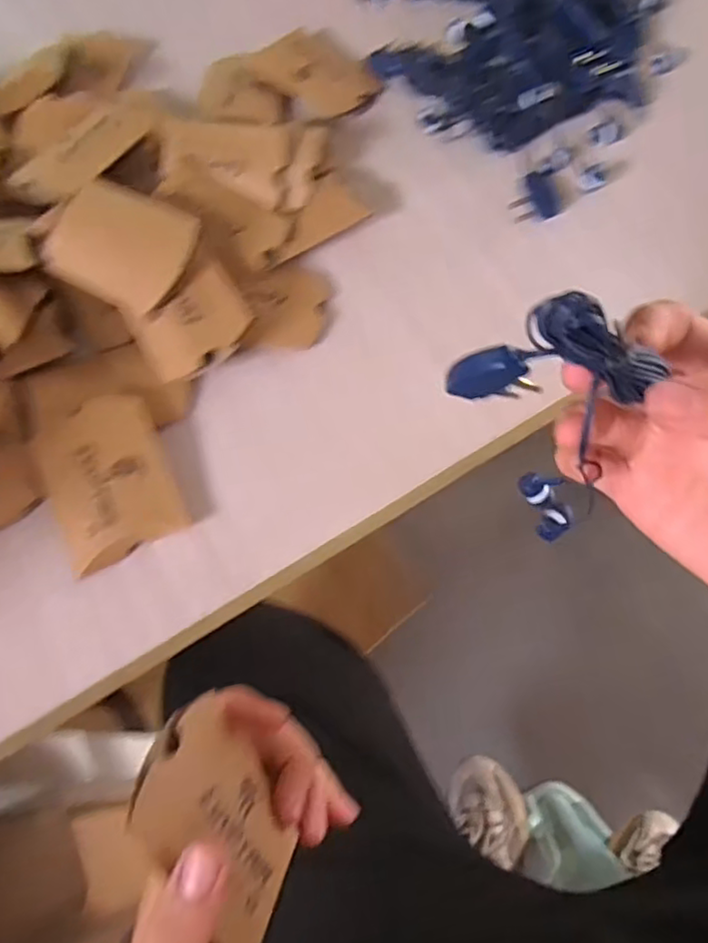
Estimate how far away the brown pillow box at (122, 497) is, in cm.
33.7
